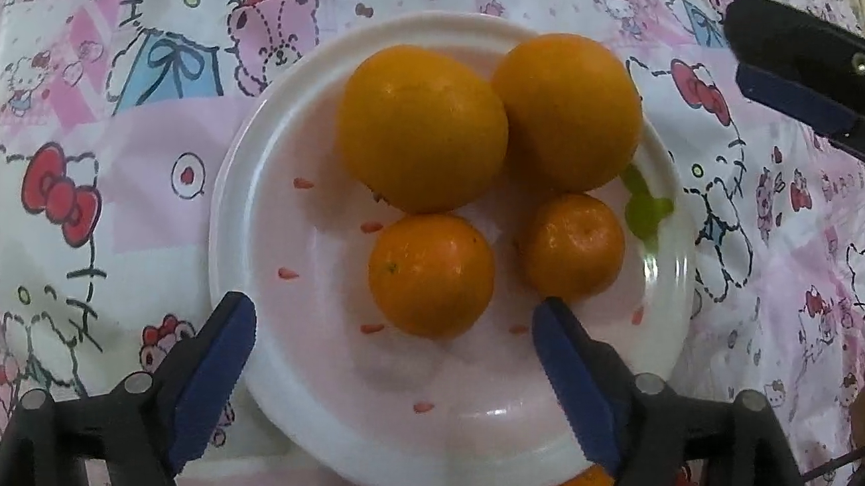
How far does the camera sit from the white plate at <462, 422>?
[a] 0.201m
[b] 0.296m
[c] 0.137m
[c]
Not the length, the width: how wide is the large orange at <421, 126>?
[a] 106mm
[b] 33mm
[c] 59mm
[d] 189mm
[c]
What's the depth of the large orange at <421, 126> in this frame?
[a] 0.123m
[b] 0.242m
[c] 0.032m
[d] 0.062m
[a]
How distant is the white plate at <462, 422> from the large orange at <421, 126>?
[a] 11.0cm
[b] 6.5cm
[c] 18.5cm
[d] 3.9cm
[a]
